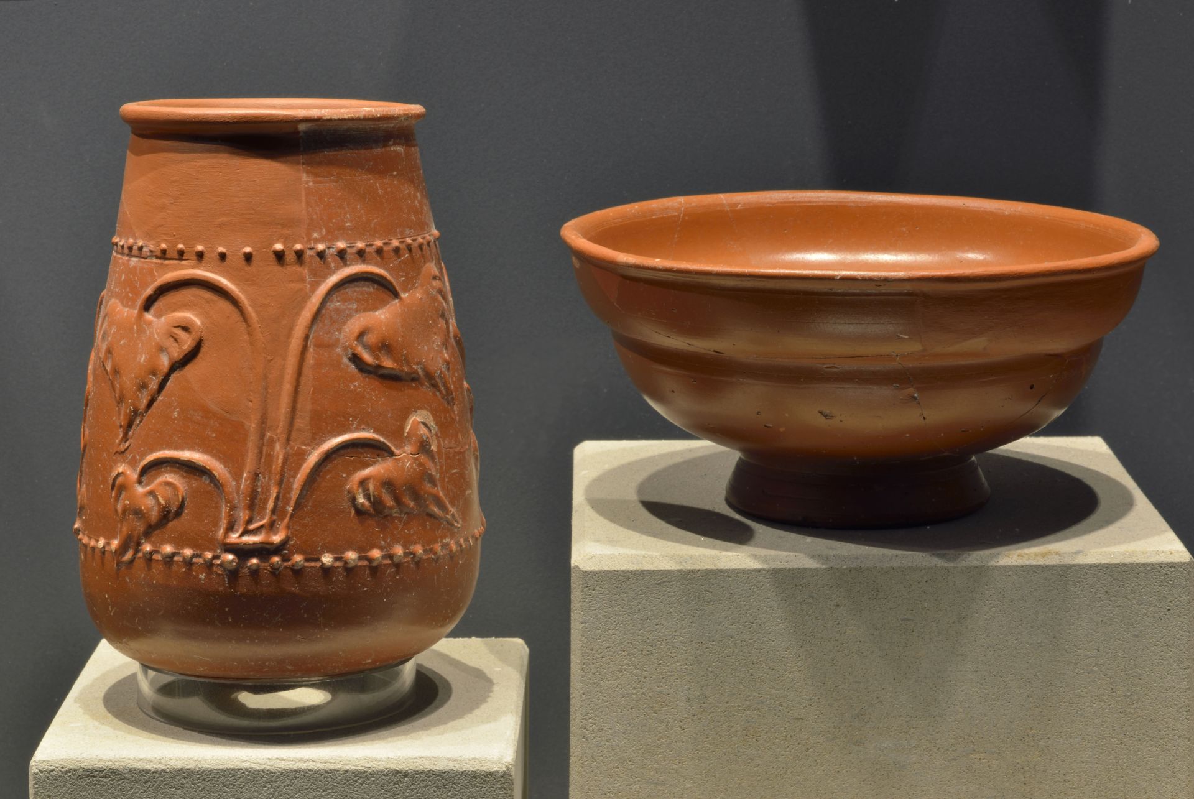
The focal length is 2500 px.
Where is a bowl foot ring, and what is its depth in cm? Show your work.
Position in the image: (860, 492)
Endpoints: (726, 495), (989, 490)
Span in pixels = √((989 − 726)² + (495 − 490)²) = 263 px
Real span ≈ 9.8 cm
Distance = focal length × real span / span in pixels = 2500 × 9.8 / 263 = 93.2 cm
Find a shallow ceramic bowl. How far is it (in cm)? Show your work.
Position in the image: (857, 334)
Endpoints: (590, 306), (1101, 339)
Span in pixels = √((1101 − 590)² + (339 − 306)²) = 512 px
Real span ≈ 18.4 cm
Distance = focal length × real span / span in pixels = 2500 × 18.4 / 512 = 89.8 cm
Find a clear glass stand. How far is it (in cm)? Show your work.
Position in the image: (273, 701)
Endpoints: (137, 704), (412, 696)
Span in pixels = √((412 − 137)² + (704 − 696)²) = 275 px
Real span ≈ 9.7 cm
Distance = focal length × real span / span in pixels = 2500 × 9.7 / 275 = 88.2 cm
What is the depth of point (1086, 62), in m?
1.08
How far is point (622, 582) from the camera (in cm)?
89.7
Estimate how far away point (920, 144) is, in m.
1.09
